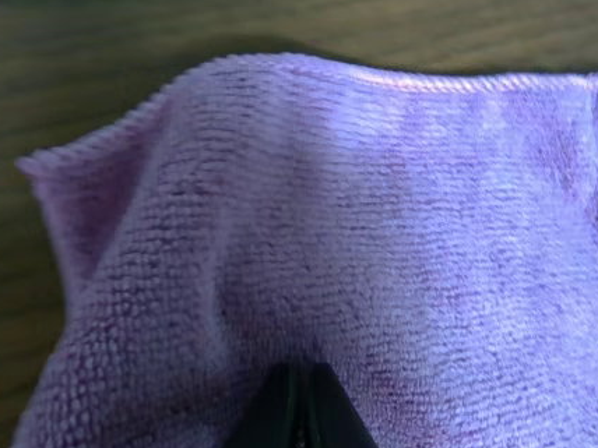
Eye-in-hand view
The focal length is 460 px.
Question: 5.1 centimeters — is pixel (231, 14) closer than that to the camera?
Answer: no

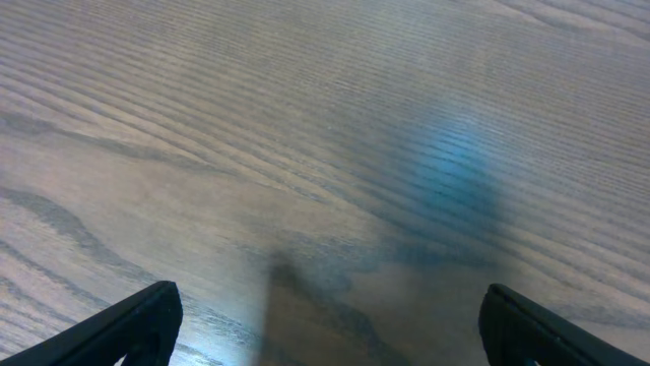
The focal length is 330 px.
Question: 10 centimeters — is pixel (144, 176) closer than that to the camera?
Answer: no

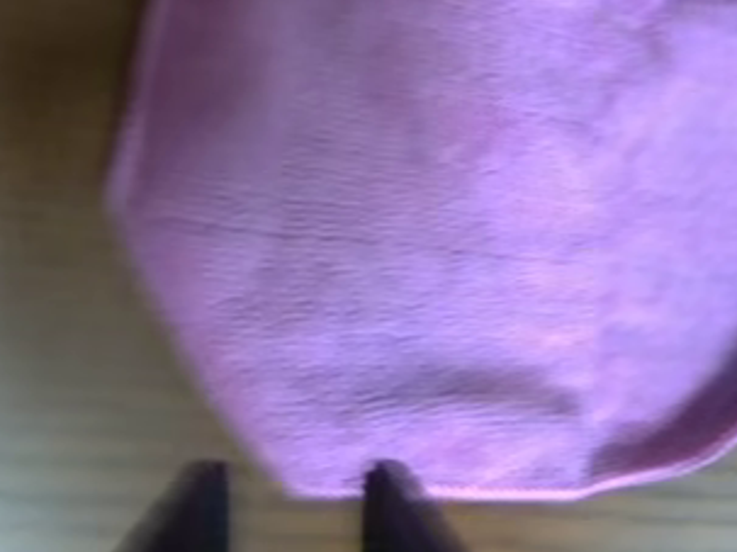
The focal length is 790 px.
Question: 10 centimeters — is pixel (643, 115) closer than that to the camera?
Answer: no

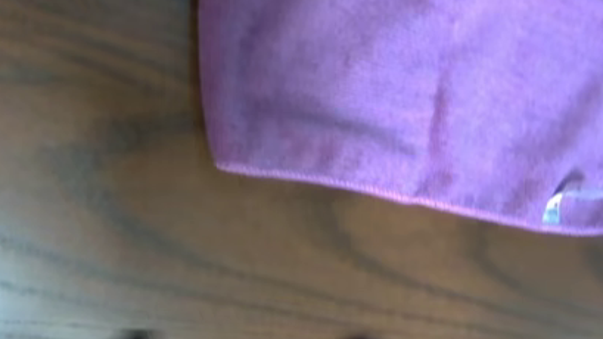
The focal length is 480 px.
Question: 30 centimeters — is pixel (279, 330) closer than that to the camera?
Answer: yes

